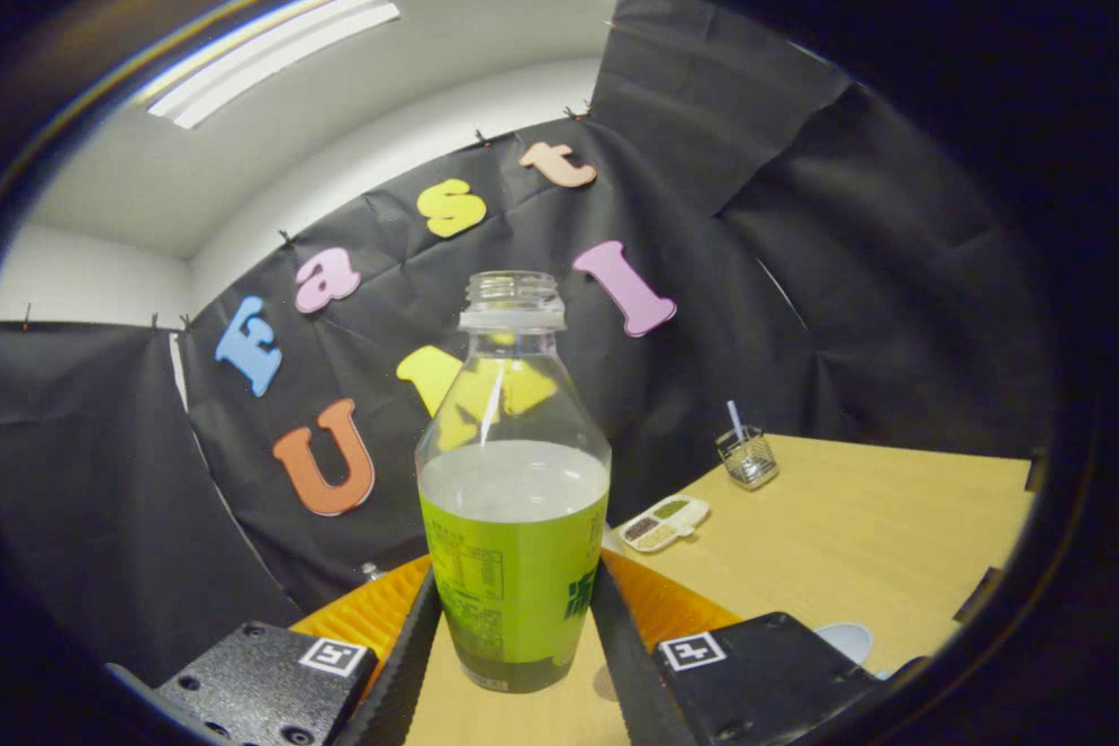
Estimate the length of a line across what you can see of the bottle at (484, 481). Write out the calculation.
Actual size ~ 5.8 cm
Edge pixels: (417, 481), (608, 481)
Size in pixels = 608 - 417 = 191 px
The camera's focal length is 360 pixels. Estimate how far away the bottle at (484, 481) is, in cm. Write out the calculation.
Depth = focal length * actual size / size in pixels = 360 * 5.8 / 191 = 10.9 cm
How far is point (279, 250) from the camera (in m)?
0.982
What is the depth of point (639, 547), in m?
0.560
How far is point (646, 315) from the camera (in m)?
0.816
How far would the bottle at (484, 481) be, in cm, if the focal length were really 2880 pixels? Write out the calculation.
Depth = focal length * actual size / size in pixels = 2880 * 5.8 / 191 = 87.5 cm
